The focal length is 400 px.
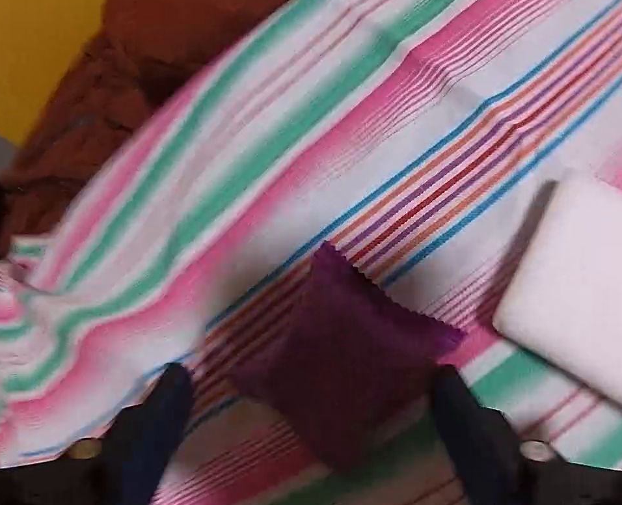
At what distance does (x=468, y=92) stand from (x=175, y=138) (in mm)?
140

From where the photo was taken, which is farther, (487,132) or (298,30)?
(298,30)

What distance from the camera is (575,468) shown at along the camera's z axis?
2.48 inches

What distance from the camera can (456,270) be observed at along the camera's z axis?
12.8cm

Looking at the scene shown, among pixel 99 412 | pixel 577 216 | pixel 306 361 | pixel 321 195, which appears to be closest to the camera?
pixel 577 216

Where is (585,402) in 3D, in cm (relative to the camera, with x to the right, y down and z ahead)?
(8.9, 4.8, 10.0)

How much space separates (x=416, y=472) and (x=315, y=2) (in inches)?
7.98

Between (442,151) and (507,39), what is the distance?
6.0 centimetres

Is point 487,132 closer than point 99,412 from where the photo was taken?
Yes

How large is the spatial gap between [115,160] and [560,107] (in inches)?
9.04

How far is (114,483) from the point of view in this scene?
2.61 inches

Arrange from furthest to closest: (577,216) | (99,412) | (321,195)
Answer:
1. (99,412)
2. (321,195)
3. (577,216)

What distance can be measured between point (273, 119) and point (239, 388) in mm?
112

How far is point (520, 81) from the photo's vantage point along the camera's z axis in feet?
0.424

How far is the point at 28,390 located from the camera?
0.215 m

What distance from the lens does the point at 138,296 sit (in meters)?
0.185

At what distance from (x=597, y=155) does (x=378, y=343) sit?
0.337 feet

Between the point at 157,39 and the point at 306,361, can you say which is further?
the point at 157,39

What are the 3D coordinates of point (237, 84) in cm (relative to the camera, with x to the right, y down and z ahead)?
(-3.5, -7.9, 17.5)

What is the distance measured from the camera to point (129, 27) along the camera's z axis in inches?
8.02

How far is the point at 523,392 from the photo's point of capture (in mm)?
111

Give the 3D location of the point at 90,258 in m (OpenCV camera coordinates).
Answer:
(-0.130, 0.003, 0.211)

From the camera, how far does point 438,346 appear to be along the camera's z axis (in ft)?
0.370
